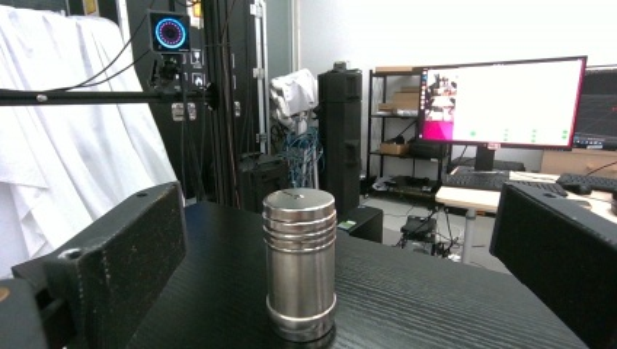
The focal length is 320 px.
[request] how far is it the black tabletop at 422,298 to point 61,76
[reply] 1.87 metres
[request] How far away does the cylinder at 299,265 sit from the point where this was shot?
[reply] 0.17 metres
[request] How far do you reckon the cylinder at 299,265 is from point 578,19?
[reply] 3.03 metres
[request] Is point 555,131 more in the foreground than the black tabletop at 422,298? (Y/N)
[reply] N
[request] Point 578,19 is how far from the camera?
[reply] 2.22 metres
